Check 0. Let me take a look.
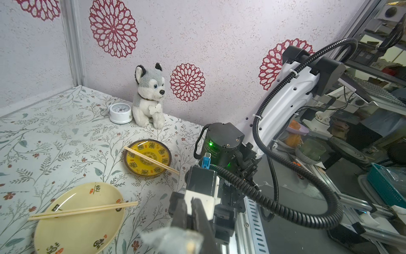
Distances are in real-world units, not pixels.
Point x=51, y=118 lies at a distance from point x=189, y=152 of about 50.2 centimetres.
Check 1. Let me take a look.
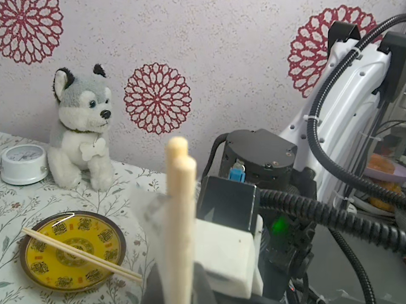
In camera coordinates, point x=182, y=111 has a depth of 71.1 centimetres.
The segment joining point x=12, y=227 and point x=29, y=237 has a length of 4.6 centimetres.
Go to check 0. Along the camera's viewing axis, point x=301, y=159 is 71.0 centimetres out.
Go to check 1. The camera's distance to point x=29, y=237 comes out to 44.4 centimetres.
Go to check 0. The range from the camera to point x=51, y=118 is 49.9 centimetres.
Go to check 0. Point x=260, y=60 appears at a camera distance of 59.0 centimetres.
